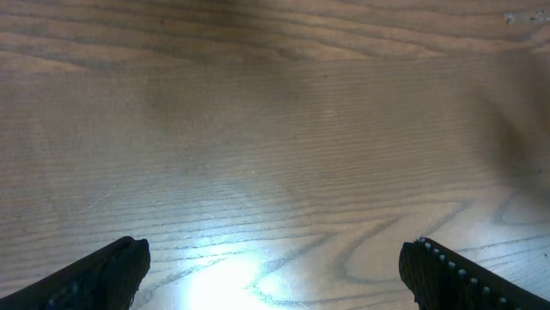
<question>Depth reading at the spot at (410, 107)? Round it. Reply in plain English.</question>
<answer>Its depth is about 12 inches.</answer>
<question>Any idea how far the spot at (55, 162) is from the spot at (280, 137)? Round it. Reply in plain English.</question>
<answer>That's roughly 7 inches.</answer>
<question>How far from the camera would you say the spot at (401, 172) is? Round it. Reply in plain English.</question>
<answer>12 inches.</answer>
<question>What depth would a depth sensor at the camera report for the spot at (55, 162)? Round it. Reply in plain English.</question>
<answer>9 inches, roughly.</answer>
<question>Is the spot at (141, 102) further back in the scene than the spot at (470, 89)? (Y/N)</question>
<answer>N</answer>
